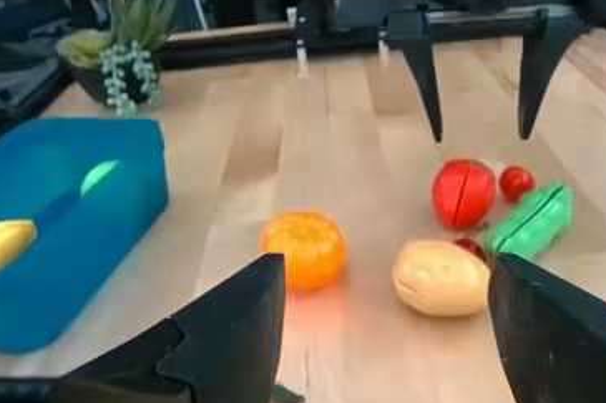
Tool tip moves 0.3 m along its heading. Still short of the orange at <301, 236> afterwards?

no

Quick one: is the orange at <301, 236> leftward of the tool tip?

yes

